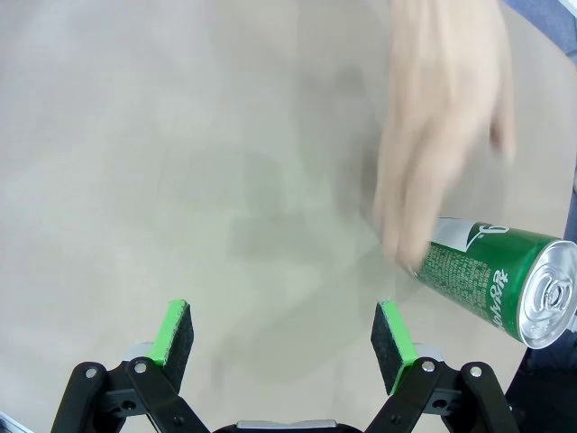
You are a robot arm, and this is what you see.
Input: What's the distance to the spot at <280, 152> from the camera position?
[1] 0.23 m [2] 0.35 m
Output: [1]
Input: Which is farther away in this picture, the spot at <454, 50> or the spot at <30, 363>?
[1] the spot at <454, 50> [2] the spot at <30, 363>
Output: [2]
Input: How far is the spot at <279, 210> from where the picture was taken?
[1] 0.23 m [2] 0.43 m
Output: [1]
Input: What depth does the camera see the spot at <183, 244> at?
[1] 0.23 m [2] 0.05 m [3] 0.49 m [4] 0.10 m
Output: [1]
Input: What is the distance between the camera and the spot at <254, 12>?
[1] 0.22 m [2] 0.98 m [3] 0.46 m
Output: [1]
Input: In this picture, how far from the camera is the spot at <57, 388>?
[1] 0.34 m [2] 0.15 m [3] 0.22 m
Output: [3]
